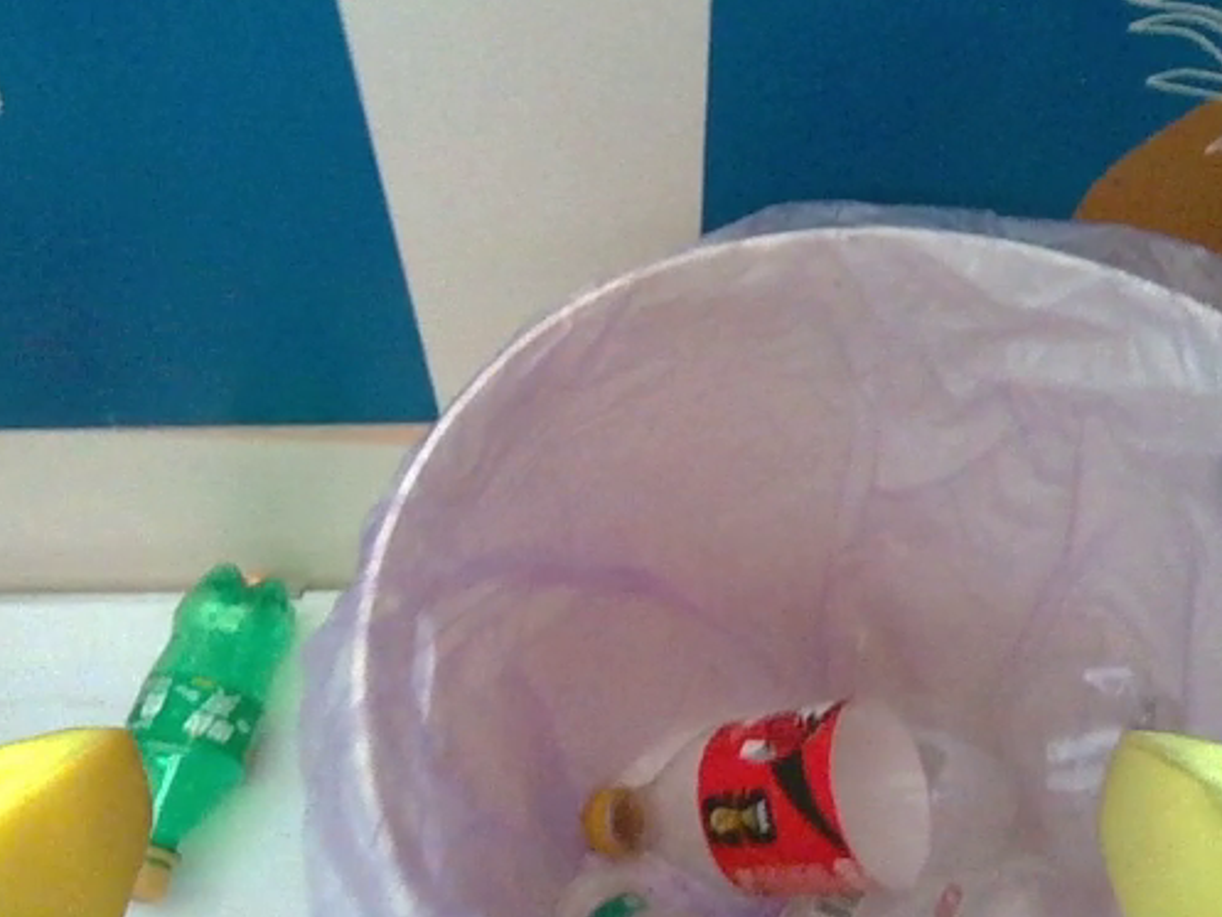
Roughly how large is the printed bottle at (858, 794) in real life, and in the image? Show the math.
Physical span ≈ 18.9 cm
Edges: (583, 812), (1012, 785)
Span in the image = √((1012 - 583)² + (812 - 785)²) = 430 px
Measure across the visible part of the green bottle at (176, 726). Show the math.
Physical span ≈ 5.8 cm
Edges: (131, 710), (246, 752)
Span in the image = √((246 - 131)² + (752 - 710)²) = 122 px
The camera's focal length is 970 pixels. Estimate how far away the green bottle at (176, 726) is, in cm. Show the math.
Depth = focal length × physical span / span in the image = 970 × 5.8 / 122 = 46.1 cm
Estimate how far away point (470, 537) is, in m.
0.256
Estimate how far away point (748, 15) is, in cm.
31.9
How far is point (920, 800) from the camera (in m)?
0.382
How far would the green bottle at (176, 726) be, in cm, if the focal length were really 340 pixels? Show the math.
Depth = focal length × physical span / span in the image = 340 × 5.8 / 122 = 16.2 cm
